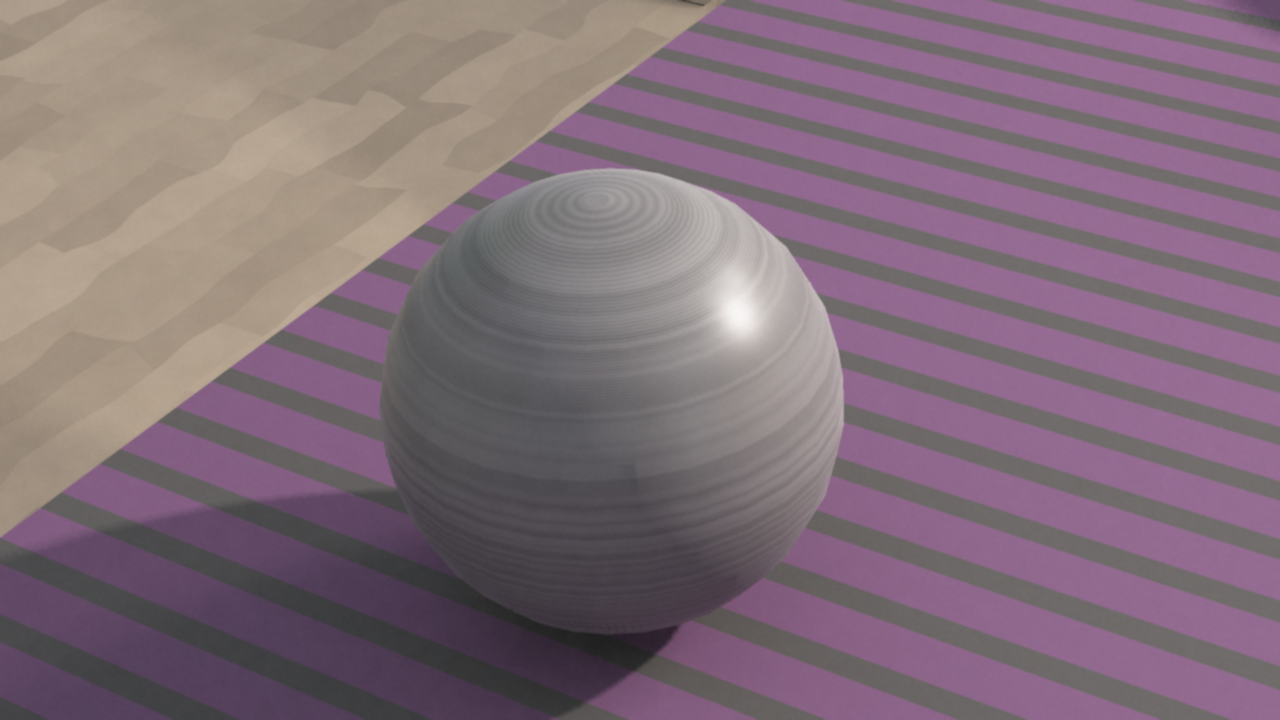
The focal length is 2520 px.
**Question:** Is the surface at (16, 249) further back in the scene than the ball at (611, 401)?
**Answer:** Yep

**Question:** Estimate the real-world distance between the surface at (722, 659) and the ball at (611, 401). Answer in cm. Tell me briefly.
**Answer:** About 5.5 centimetres.

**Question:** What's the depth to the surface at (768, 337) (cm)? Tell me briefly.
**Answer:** About 33.9 centimetres.

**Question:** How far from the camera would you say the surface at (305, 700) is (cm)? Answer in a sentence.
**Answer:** It's roughly 36.3 centimetres from the lens.

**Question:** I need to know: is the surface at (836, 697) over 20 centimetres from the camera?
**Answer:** Yep

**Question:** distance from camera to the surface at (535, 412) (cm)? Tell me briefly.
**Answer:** About 33.1 centimetres.

